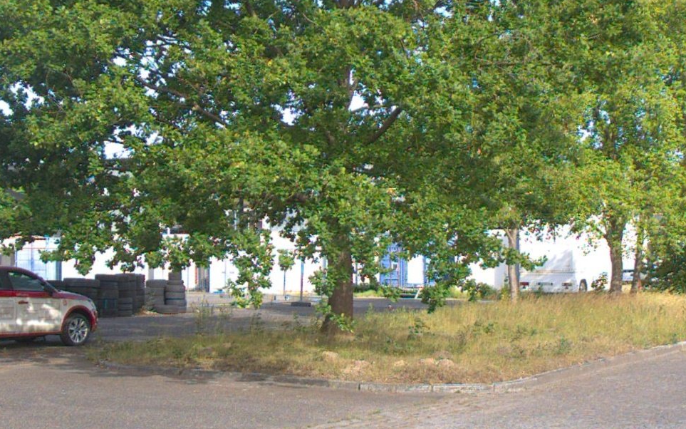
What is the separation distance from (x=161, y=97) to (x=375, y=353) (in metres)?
4.92

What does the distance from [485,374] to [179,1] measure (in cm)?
715

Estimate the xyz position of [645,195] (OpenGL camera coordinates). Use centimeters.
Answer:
(803, 47, -3056)

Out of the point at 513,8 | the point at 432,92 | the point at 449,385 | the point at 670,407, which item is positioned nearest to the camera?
the point at 670,407

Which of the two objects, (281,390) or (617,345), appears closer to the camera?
(281,390)

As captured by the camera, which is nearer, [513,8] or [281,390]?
[281,390]

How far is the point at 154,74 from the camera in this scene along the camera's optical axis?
63.3 feet

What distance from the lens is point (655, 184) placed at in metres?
30.8

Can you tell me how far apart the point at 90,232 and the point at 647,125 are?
54.3 feet

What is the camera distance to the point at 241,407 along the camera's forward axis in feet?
41.3

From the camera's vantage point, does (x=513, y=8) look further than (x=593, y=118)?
No

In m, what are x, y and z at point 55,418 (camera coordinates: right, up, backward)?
(-2.89, -1.95, -11.49)

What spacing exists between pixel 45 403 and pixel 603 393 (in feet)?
22.6

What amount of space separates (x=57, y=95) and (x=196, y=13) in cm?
249

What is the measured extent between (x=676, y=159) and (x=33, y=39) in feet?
67.7

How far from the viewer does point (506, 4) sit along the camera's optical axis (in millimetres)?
16873

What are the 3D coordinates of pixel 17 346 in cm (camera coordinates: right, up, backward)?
(-597, -231, -2098)

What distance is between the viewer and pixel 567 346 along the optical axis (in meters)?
18.4

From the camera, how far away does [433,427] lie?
11.6m

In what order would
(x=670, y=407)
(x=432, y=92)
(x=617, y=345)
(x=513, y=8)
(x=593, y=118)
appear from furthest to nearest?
(x=593, y=118), (x=617, y=345), (x=513, y=8), (x=432, y=92), (x=670, y=407)

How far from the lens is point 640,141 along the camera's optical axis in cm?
3171

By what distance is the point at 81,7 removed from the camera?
15.5 meters

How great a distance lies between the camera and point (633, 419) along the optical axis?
11.9 m
